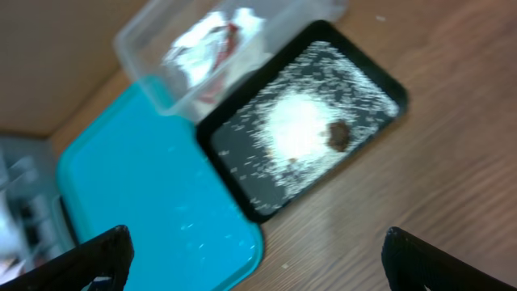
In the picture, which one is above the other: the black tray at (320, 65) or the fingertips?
the black tray at (320, 65)

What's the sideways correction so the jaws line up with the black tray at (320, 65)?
98 mm to the right

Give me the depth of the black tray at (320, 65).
approximately 410 mm

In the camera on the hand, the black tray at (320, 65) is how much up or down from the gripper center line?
14 mm up

